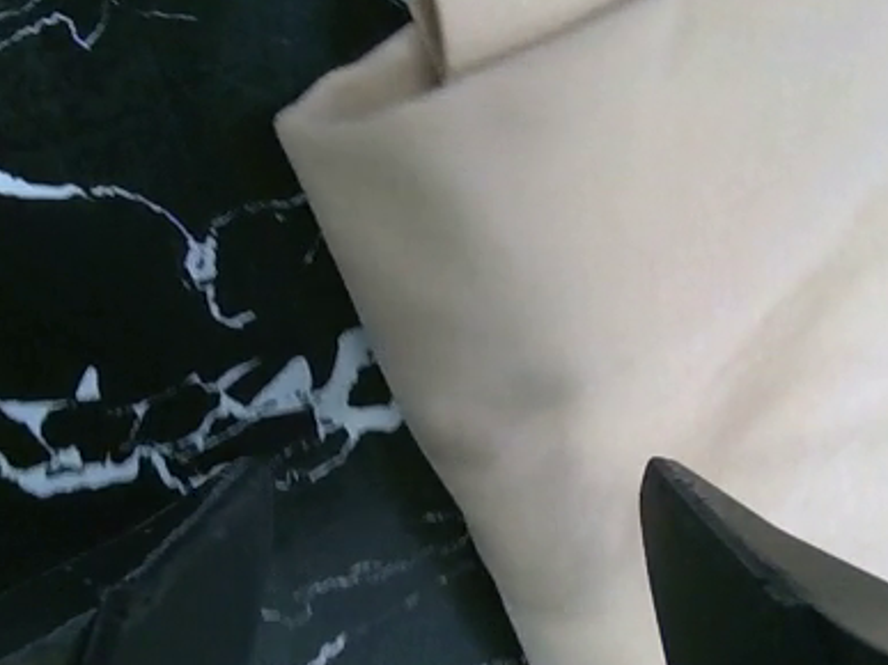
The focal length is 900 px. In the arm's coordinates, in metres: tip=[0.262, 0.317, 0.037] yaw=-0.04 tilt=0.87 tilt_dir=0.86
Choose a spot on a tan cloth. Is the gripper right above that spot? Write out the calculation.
Tan cloth: at (696, 177)
Going straight down, the gripper lands at: (374, 444)
Offset right in the image ≈ 0.056 m
Offset up in the image ≈ 0.048 m
Image right, in the arm's axes = (cos(yaw), sin(yaw)) = (cos(-0.04), sin(-0.04)) = (0.999, -0.040)
Image up, in the arm's axes = (-sin(yaw), cos(yaw)) = (0.040, 0.999)
Move = offset right × image right + offset up × image up = 0.056 × (0.999, -0.040) + 0.048 × (0.040, 0.999) = (0.058, 0.046) m
Target = tip + move = (0.262, 0.317) + (0.058, 0.046) = (0.320, 0.363) m
Distance to move = √(0.058² + 0.046²) = 0.074 m
Lined up (within 0.02 m)? 0.074 ≥ 0.02, so no
